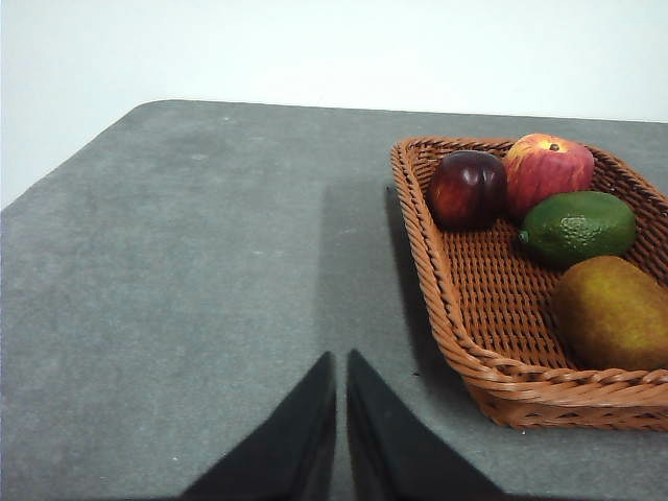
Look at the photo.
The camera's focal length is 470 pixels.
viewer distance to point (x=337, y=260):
14.4 inches
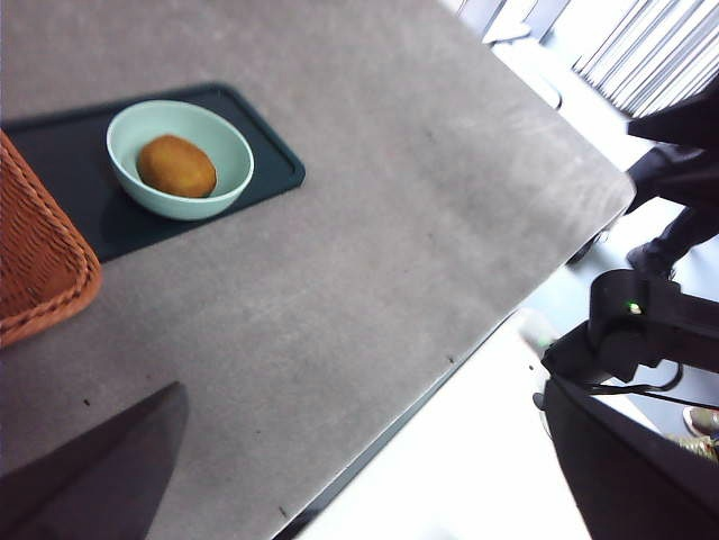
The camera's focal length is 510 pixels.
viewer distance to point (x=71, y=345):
14.7 inches
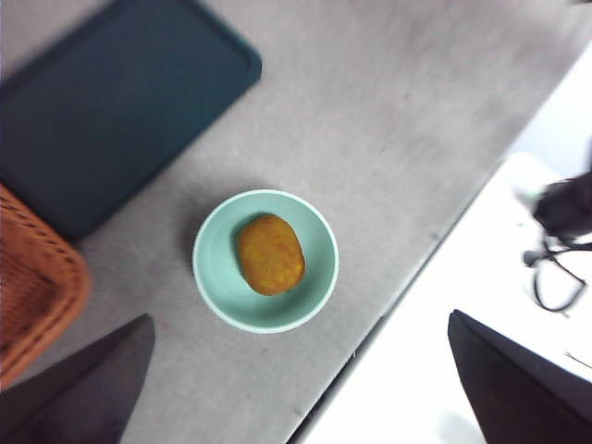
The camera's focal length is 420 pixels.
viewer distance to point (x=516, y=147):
19.1 inches
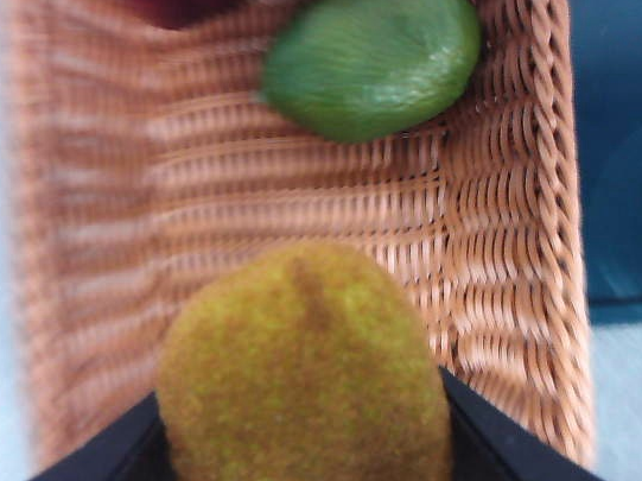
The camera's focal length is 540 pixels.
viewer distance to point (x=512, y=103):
7.8 inches
